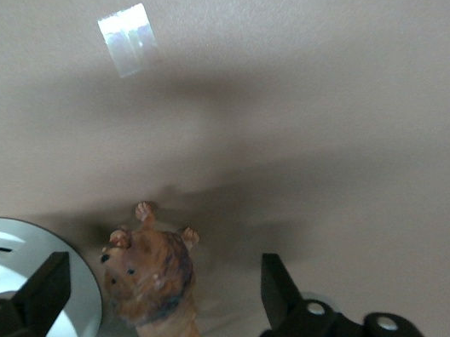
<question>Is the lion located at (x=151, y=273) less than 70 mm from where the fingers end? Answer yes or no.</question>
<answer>yes</answer>
